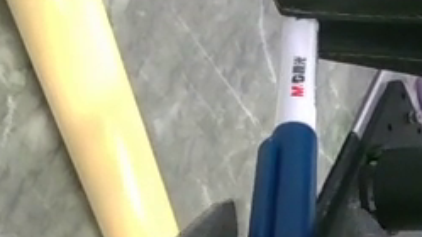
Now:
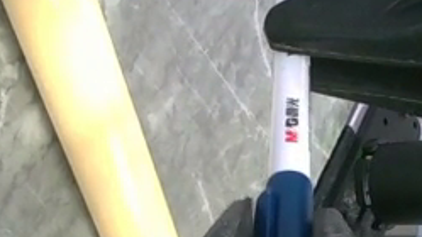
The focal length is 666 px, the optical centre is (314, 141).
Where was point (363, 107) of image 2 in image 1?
[368, 112]
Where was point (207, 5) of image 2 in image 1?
[212, 12]
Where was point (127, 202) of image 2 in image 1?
[133, 207]
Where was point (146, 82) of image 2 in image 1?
[151, 87]
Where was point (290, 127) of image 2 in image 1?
moved
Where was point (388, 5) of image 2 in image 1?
moved
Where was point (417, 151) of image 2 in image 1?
out of view
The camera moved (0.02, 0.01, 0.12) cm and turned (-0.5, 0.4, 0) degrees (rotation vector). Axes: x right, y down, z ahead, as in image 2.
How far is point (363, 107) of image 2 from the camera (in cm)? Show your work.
Match in image 1: (368, 112)
Lens distortion: small
With the camera's turn undone = (368, 112) rotated by (0.5, -0.4, 0) degrees = (363, 106)
Parallax in y = 106 - 107 = -1 px, too small to triangulate
Depth by eye ~ 51.9 cm
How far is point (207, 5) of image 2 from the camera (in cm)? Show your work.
Match in image 1: (212, 12)
Lens distortion: small
With the camera's turn undone = (212, 12) rotated by (0.5, -0.4, 0) degrees = (207, 6)
Parallax in y = 6 - 5 = 1 px, too small to triangulate
Depth by eye ~ 37.8 cm
